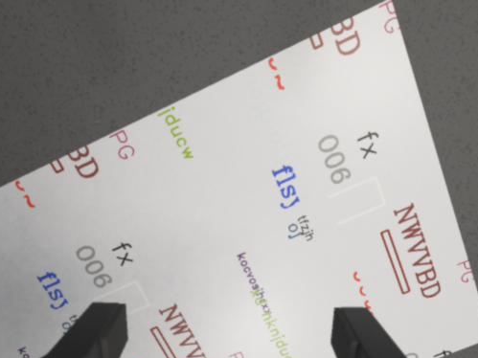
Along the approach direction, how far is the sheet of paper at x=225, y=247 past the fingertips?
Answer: 0.104 metres
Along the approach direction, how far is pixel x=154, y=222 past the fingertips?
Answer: 0.104 metres
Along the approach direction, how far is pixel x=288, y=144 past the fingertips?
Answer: 0.104 metres
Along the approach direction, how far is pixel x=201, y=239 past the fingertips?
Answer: 0.104 metres
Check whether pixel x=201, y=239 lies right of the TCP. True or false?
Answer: false
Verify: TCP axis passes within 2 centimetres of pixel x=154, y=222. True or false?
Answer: false
